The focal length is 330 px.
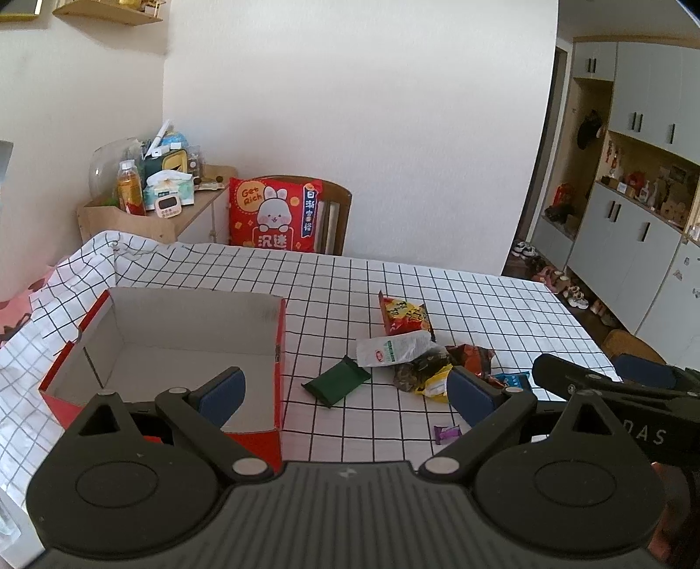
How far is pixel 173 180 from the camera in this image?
85.0 centimetres

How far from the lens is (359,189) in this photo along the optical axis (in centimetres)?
129.6

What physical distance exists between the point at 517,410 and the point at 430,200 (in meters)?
1.349

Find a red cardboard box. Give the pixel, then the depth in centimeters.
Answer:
(280, 350), 36.1 centimeters

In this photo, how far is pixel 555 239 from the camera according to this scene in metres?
2.542

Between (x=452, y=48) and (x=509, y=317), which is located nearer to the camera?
(x=509, y=317)

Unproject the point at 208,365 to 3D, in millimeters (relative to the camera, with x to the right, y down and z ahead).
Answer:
(-204, 107, 444)

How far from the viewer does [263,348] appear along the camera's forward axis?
47.3 centimetres

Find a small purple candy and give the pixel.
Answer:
(447, 433)

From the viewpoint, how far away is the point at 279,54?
984 millimetres

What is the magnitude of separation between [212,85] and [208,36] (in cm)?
22.2

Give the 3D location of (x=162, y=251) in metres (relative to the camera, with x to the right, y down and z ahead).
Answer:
(-0.431, -0.094, 0.676)

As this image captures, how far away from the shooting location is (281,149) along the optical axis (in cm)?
119.3

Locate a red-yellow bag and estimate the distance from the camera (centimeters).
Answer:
[403,314], 51.7 centimeters

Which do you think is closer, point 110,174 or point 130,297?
point 130,297

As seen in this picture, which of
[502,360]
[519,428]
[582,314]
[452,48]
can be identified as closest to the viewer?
[519,428]

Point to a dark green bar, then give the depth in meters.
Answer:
(335, 384), 0.443 meters

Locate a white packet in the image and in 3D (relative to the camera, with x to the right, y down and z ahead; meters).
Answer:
(393,349), at (0.067, 0.082, 0.466)

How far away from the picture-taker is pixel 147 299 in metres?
0.412

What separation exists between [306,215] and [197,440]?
120.3 cm

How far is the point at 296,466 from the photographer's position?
0.060m

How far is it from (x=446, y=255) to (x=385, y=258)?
29.1 centimetres

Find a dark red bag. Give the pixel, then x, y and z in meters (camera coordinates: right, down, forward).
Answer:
(470, 356), at (0.182, 0.094, 0.457)
